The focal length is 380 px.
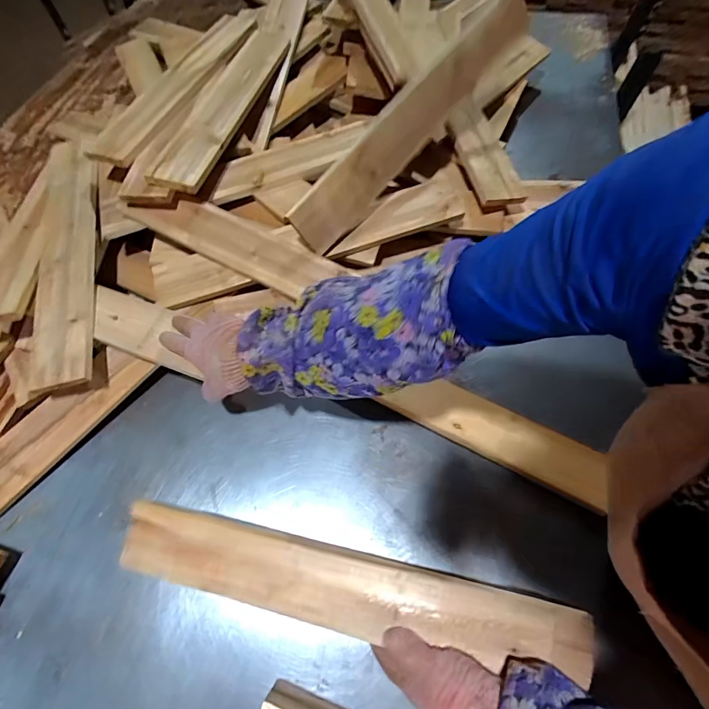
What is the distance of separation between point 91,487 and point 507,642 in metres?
0.546

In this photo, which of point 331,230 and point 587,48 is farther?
point 587,48

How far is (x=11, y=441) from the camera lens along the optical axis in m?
0.525

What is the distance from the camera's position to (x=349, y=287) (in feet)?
1.263

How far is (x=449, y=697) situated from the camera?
13.68 inches

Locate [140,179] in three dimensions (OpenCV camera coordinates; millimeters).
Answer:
(-323, -264, 572)

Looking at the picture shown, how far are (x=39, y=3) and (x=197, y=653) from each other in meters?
2.135

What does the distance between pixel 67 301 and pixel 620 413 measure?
778mm

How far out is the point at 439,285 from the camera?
12.51 inches

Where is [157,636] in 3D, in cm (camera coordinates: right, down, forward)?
(-23.3, 33.2, 44.9)

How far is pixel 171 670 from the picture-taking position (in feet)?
1.423

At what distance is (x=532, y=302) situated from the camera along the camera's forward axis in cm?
25.4

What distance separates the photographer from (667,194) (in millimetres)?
189

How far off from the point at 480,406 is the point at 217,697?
47.2 centimetres

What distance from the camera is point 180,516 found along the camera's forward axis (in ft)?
1.560

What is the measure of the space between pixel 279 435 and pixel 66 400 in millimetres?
310

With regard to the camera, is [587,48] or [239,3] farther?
[239,3]

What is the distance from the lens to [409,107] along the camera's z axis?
0.615 meters

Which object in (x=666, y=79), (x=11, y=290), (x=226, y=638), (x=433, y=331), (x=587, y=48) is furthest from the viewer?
(x=666, y=79)

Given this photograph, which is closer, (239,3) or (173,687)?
(173,687)

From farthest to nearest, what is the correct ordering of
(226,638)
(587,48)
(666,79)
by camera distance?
1. (666,79)
2. (587,48)
3. (226,638)

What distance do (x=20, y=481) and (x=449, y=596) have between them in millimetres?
561

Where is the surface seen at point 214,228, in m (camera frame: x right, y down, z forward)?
(-0.220, -0.198, 0.598)
